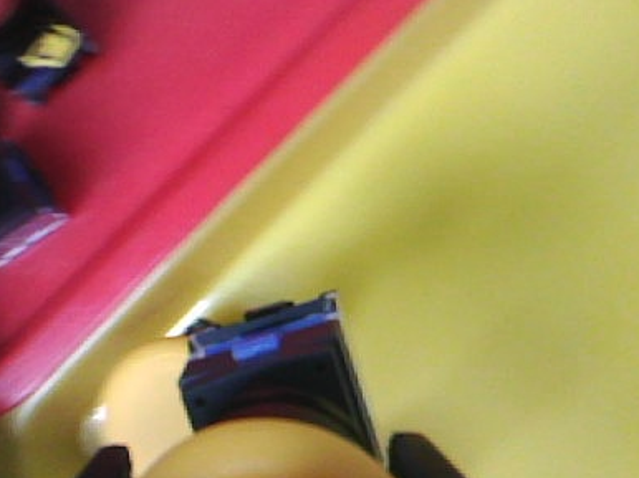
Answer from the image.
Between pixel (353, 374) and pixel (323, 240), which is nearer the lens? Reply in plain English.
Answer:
It looks like pixel (353, 374) is nearer.
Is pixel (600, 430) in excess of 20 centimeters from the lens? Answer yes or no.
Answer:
yes
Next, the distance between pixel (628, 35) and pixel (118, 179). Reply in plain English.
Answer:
~18.1 centimeters
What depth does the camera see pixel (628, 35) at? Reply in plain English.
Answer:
Maybe 29.0 centimeters.
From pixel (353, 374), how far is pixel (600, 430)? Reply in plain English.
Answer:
Estimated: 17.9 centimeters.
